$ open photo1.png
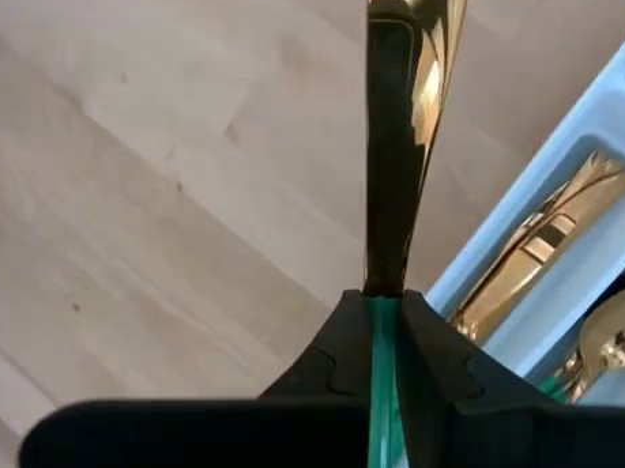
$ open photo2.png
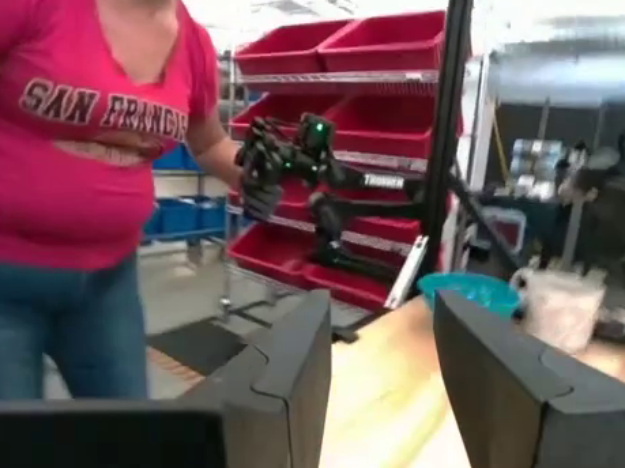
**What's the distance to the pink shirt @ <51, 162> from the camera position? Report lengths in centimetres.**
About 60.1 cm.

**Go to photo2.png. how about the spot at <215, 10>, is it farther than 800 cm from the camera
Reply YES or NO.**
NO.

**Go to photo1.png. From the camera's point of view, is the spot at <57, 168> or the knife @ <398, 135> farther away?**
The spot at <57, 168>.

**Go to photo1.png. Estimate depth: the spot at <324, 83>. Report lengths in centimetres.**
About 26.4 cm.

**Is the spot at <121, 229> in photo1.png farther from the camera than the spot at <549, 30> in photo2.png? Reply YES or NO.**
NO.

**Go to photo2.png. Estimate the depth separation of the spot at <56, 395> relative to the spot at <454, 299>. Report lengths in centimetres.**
About 179.1 cm.

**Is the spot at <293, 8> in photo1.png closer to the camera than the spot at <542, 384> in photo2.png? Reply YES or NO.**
NO.

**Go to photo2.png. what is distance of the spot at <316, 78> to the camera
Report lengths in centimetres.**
About 200.4 cm.

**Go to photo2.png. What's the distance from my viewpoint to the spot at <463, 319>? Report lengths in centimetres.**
About 8.7 cm.

